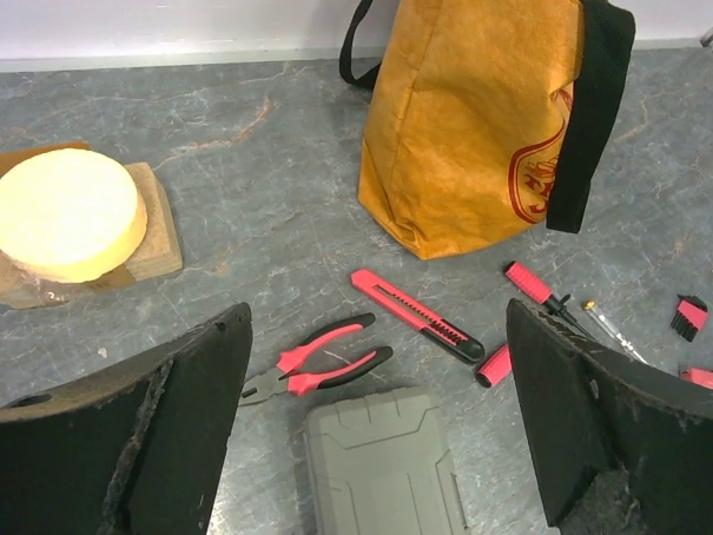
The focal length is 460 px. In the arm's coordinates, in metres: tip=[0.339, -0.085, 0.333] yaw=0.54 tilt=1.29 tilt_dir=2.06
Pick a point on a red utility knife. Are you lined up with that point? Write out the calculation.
Red utility knife: at (420, 317)
Where the gripper would land, going straight down: (318, 406)
Gap right in the image ≈ 0.101 m
Gap up in the image ≈ 0.095 m
Image right, in the arm's axes = (cos(yaw), sin(yaw)) = (cos(0.54), sin(0.54)) = (0.858, 0.514)
Image up, in the arm's axes = (-sin(yaw), cos(yaw)) = (-0.514, 0.858)
Move = gap right × image right + gap up × image up = 0.101 × (0.858, 0.514) + 0.095 × (-0.514, 0.858) = (0.038, 0.133) m
Target = tip + move = (0.339, -0.085) + (0.038, 0.133) = (0.377, 0.048) m
Length of the move = √(0.038² + 0.133²) = 0.138 m
Lined up (within 0.02 m)? 0.138 ≥ 0.02, so no
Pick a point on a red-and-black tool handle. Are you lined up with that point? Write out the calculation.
Red-and-black tool handle: at (299, 382)
Where the gripper would land, going straight down: (318, 406)
Gap right in the image ≈ -0.017 m
Gap up in the image ≈ 0.024 m
Image right, in the arm's axes = (cos(yaw), sin(yaw)) = (cos(0.54), sin(0.54)) = (0.858, 0.514)
Image up, in the arm's axes = (-sin(yaw), cos(yaw)) = (-0.514, 0.858)
Move = gap right × image right + gap up × image up = -0.017 × (0.858, 0.514) + 0.024 × (-0.514, 0.858) = (-0.027, 0.012) m
Target = tip + move = (0.339, -0.085) + (-0.027, 0.012) = (0.312, -0.073) m
Length of the move = √((-0.027)² + 0.012²) = 0.030 m
Lined up (within 0.02 m)? 0.030 ≥ 0.02, so no
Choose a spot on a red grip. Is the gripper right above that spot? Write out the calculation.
Red grip: at (530, 284)
Where the gripper would land, going straight down: (318, 406)
Gap right in the image ≈ 0.229 m
Gap up in the image ≈ 0.137 m
Image right, in the arm's axes = (cos(yaw), sin(yaw)) = (cos(0.54), sin(0.54)) = (0.858, 0.514)
Image up, in the arm's axes = (-sin(yaw), cos(yaw)) = (-0.514, 0.858)
Move = gap right × image right + gap up × image up = 0.229 × (0.858, 0.514) + 0.137 × (-0.514, 0.858) = (0.126, 0.235) m
Target = tip + move = (0.339, -0.085) + (0.126, 0.235) = (0.465, 0.150) m
Length of the move = √(0.126² + 0.235²) = 0.267 m
Lined up (within 0.02 m)? 0.267 ≥ 0.02, so no
